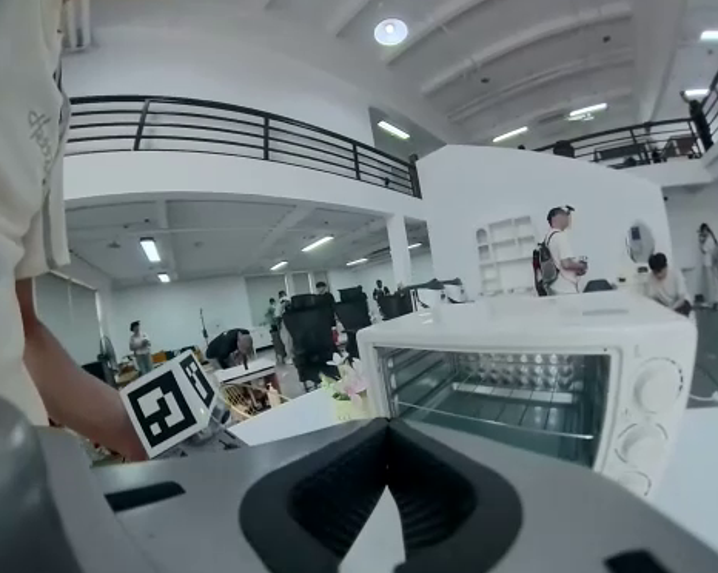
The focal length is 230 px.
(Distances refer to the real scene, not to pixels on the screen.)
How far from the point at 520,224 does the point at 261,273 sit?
6659mm

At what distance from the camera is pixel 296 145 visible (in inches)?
121.98

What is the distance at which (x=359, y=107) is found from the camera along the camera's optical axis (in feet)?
13.199

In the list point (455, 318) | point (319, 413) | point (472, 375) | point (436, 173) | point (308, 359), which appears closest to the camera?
point (455, 318)

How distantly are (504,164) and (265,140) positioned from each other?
11.594ft

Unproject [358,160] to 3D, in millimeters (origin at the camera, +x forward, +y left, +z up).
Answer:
(3701, 46, 2105)

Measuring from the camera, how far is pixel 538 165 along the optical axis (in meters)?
2.738

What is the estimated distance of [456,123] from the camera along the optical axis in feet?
20.348

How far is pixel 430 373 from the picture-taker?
17.47 inches

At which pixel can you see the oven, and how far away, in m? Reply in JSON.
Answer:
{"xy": [541, 367], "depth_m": 0.353}

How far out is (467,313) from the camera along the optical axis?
13.95 inches

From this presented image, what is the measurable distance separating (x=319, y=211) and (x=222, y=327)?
4.793m

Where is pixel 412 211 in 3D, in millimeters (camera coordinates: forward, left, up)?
(4166, -963, 1401)

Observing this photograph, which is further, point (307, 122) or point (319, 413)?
point (307, 122)

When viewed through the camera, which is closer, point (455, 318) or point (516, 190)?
point (455, 318)

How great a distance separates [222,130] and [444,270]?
159.71 inches

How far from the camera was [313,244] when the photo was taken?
5.167 m

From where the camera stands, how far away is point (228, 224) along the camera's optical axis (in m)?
3.586
